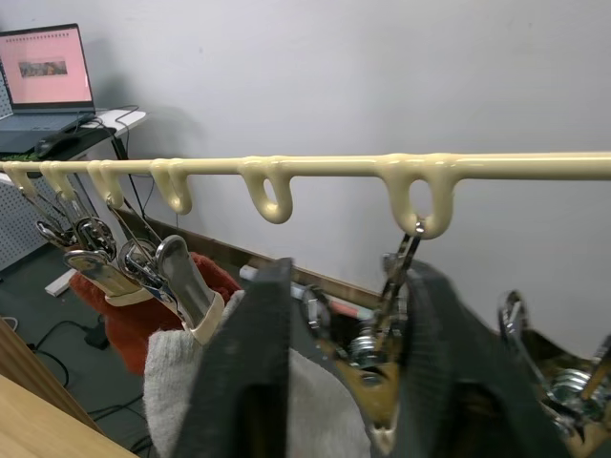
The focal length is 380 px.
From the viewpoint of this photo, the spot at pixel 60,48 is 105.6 centimetres away.
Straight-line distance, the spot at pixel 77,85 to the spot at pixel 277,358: 128.9 centimetres.
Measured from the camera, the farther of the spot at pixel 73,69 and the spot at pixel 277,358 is the spot at pixel 73,69.
